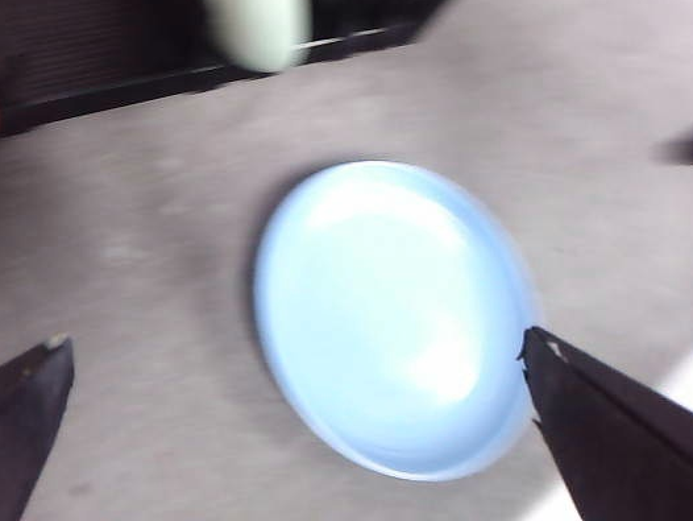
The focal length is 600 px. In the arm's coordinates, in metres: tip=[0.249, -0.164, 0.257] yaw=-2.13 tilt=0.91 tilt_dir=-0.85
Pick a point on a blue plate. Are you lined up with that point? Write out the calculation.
Blue plate: pixel (395, 317)
Spot straight below the gripper: (147, 460)
Error right in the image ≈ 0.153 m
Error up in the image ≈ 0.093 m
Image right, in the arm's axes = (cos(yaw), sin(yaw)) = (cos(-2.13), sin(-2.13)) = (-0.531, -0.848)
Image up, in the arm's axes = (-sin(yaw), cos(yaw)) = (0.848, -0.531)
Move = error right × image right + error up × image up = 0.153 × (-0.531, -0.848) + 0.093 × (0.848, -0.531) = (-0.002, -0.179) m
Goal = tip + move = (0.249, -0.164) + (-0.002, -0.179) = (0.247, -0.343) m
Length of the move = √((-0.002)² + (-0.179)²) = 0.179 m
Lined up (within 0.02 m)? 0.179 ≥ 0.02, so no
